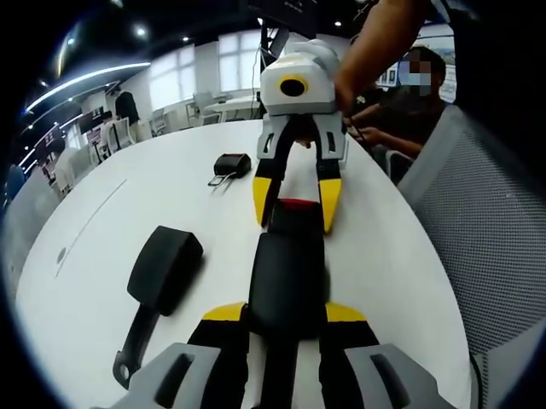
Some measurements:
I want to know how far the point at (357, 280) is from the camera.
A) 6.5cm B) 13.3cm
B)
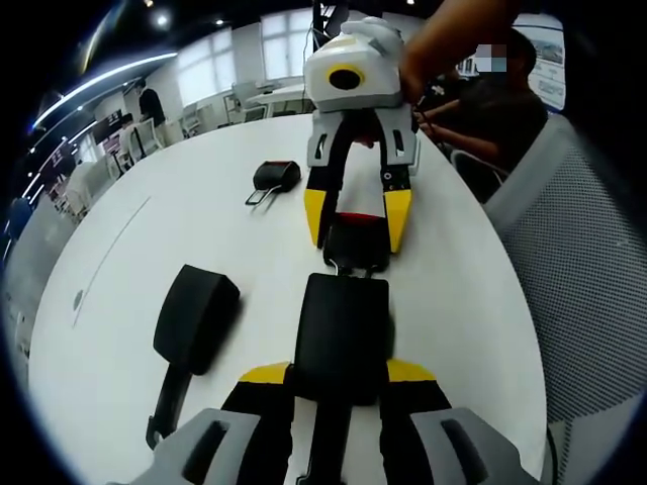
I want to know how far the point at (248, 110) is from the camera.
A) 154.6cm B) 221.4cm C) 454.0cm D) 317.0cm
A)
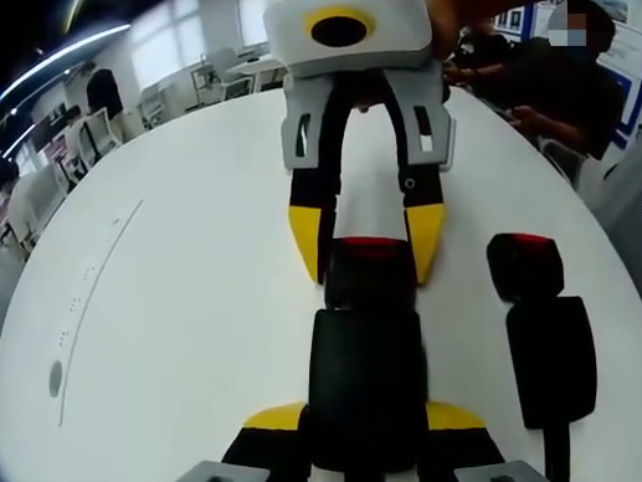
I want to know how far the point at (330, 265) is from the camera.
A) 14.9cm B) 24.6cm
A)
